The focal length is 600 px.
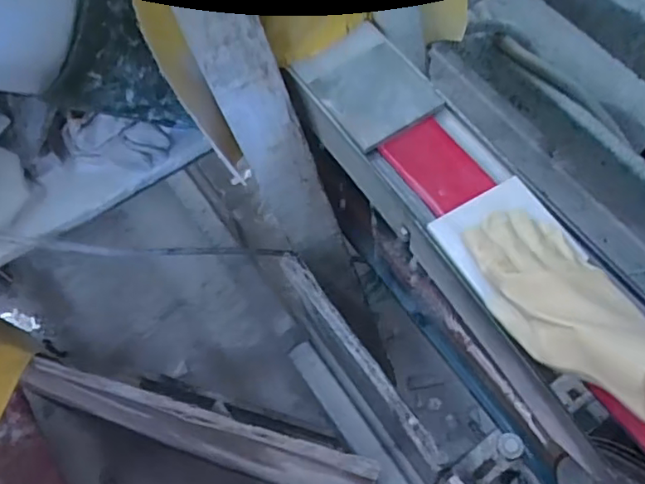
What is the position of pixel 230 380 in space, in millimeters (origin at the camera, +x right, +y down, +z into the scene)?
(-197, 298, 1279)

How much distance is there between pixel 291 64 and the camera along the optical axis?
62.2 centimetres

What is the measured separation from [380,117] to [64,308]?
102.0 centimetres

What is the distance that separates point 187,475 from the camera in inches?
44.89

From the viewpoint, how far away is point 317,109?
60.8cm

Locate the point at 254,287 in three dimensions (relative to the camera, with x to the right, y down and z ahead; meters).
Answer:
(-0.134, 0.088, 1.165)

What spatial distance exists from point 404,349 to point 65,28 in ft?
3.242

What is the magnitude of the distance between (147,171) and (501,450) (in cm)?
53.2

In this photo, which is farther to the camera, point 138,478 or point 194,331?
point 194,331

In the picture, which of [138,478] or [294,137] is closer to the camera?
[294,137]

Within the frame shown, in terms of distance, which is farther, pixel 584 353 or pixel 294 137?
pixel 294 137

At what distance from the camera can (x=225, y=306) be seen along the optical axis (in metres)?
1.323

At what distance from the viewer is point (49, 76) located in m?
0.497

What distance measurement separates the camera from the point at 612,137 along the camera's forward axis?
1252 millimetres

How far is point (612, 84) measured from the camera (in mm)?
1521

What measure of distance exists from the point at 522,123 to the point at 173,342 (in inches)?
39.70

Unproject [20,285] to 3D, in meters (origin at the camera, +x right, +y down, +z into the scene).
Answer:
(-0.699, 0.101, 1.378)

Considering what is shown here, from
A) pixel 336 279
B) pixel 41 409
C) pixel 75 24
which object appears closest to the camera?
pixel 75 24

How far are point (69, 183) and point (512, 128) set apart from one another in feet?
3.937

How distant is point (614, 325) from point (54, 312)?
1.232 metres

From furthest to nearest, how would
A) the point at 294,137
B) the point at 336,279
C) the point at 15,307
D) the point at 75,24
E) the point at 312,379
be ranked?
the point at 15,307, the point at 312,379, the point at 336,279, the point at 294,137, the point at 75,24

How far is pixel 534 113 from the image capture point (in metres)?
1.356

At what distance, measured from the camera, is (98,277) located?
1357 millimetres
